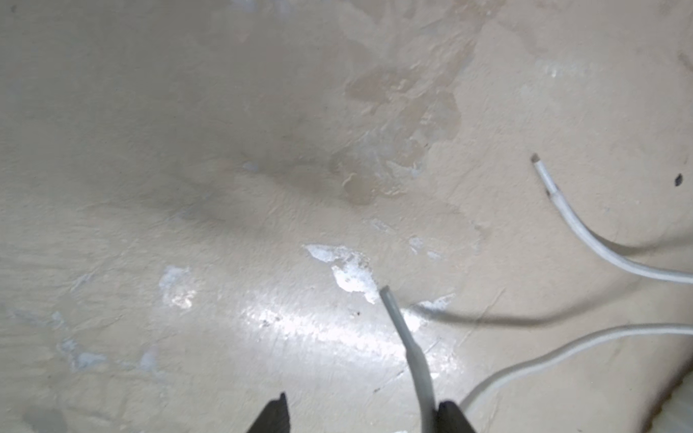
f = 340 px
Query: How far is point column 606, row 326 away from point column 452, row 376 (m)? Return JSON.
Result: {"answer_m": 0.091}
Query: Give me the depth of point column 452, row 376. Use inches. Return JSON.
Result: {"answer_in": 6.7}
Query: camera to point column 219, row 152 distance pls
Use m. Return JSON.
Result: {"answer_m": 0.131}
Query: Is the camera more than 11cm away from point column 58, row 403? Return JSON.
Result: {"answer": true}
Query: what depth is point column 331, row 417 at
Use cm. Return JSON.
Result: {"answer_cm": 16.5}
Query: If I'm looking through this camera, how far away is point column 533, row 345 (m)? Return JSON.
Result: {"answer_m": 0.174}
